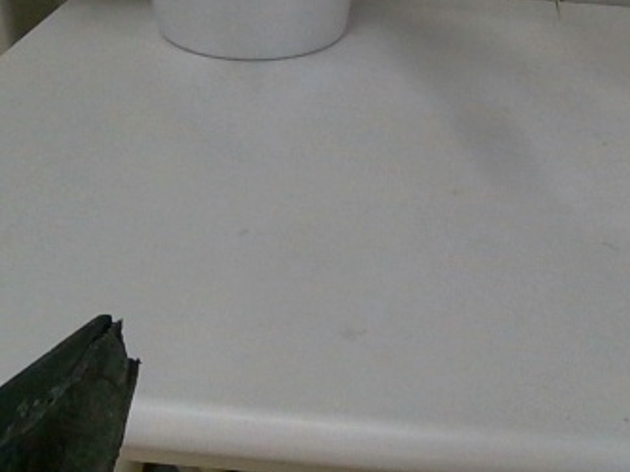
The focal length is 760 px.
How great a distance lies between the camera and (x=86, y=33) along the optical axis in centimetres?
57.4

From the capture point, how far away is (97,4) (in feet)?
2.06

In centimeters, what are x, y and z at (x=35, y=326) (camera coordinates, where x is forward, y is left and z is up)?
(31.3, 11.2, -3.6)

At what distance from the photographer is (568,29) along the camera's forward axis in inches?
23.41

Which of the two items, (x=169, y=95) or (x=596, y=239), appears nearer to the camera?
(x=596, y=239)

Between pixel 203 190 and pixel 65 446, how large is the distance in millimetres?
319

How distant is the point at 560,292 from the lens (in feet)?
1.09

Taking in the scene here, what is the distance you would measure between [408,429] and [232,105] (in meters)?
0.27

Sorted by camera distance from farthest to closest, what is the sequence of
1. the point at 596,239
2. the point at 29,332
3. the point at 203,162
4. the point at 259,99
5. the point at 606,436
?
the point at 259,99 → the point at 203,162 → the point at 596,239 → the point at 29,332 → the point at 606,436

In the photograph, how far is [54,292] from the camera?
33.1 cm

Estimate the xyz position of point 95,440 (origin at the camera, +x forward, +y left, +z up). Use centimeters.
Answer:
(9.2, 2.6, -2.4)

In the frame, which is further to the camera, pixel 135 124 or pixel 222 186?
pixel 135 124

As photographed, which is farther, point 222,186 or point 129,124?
point 129,124

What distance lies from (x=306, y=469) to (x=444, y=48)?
0.38 metres

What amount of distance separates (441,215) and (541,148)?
10.1cm

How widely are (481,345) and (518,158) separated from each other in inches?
6.31

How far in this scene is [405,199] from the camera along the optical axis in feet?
1.28

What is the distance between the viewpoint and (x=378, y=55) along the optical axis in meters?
0.54

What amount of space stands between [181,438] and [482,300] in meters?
0.14

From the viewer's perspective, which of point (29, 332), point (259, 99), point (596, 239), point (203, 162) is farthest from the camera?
point (259, 99)

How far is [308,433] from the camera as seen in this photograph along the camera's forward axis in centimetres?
27.2

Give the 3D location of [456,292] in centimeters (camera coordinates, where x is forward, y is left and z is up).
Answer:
(33.2, -6.2, -2.5)

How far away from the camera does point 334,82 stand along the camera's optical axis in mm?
507
